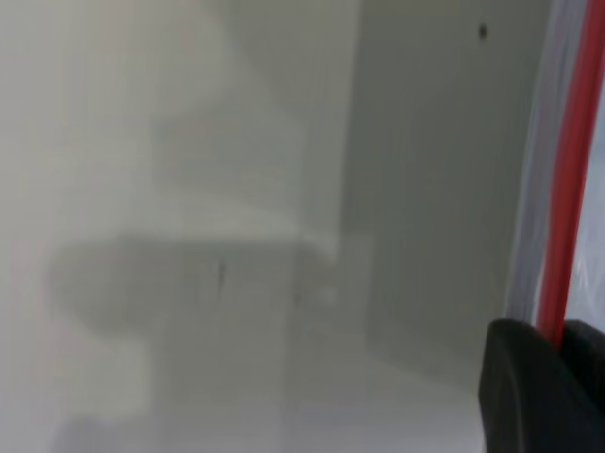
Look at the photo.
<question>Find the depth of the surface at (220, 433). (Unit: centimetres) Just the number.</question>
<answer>21.1</answer>
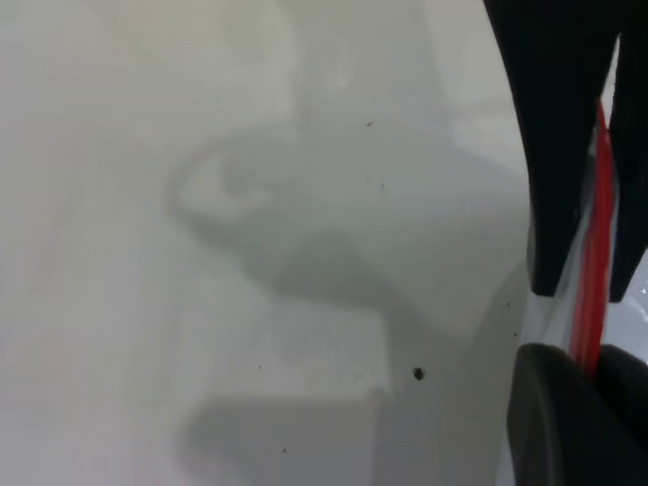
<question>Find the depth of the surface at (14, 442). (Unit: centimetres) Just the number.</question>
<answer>23.4</answer>
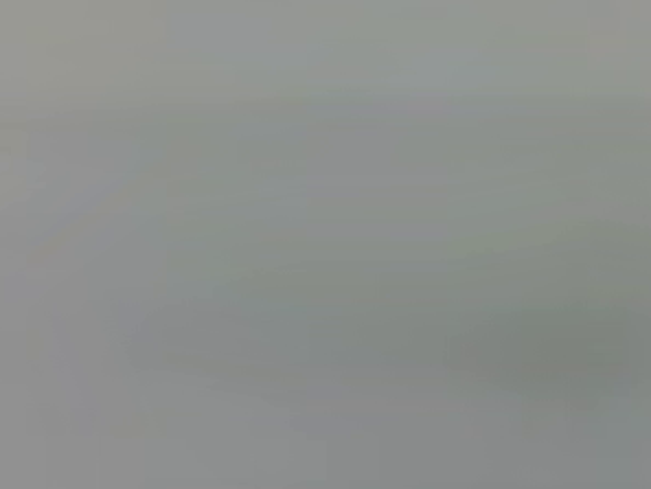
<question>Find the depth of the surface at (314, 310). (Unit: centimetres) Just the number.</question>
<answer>50.6</answer>
